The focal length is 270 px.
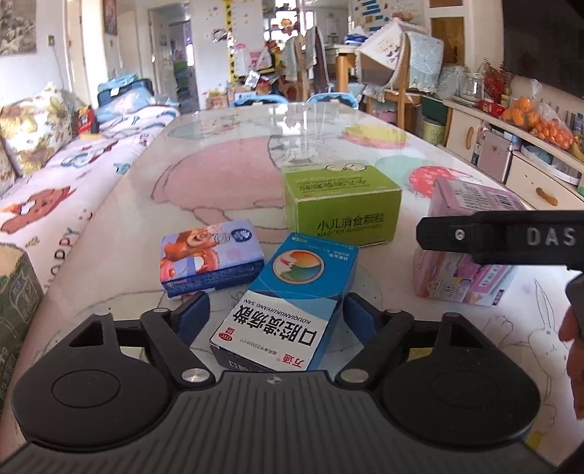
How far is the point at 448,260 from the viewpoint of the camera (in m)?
0.15

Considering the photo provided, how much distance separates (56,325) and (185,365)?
20.0 cm

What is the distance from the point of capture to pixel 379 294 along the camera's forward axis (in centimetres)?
18.7

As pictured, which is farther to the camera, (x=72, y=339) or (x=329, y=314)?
(x=329, y=314)

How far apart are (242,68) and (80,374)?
155.61 inches

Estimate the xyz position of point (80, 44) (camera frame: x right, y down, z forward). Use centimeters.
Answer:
(-177.7, -168.9, 149.4)

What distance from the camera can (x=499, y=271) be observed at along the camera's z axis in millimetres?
140

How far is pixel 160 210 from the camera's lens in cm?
30.9

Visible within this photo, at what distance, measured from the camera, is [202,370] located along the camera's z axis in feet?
0.20

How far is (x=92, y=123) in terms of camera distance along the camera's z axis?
3.656ft

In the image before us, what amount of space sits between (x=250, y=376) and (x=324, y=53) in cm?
205.1

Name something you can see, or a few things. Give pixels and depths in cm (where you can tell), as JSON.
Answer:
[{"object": "green box", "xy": [341, 202], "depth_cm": 20.4}, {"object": "blue-and-white medicine box", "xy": [288, 303]}, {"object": "cabinet", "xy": [511, 153]}, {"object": "cartoon-printed blue box", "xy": [210, 257]}, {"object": "cardboard carton", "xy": [15, 292]}, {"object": "pink box", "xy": [465, 278], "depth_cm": 15.3}]

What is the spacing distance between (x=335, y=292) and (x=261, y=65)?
12.699 feet

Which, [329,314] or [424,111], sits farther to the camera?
[424,111]

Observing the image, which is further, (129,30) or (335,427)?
(129,30)

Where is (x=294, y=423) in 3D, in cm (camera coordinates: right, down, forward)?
(0.3, 3.9, 4.6)

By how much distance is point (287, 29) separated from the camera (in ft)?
10.01

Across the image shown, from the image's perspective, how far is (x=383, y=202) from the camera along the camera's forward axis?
0.682 feet
